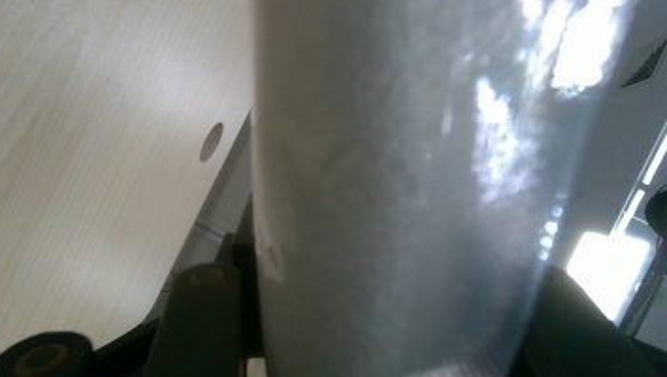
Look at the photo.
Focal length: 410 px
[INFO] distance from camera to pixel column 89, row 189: 26.8 centimeters
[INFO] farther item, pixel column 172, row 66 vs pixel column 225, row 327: pixel column 172, row 66
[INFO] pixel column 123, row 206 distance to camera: 32.9 centimeters
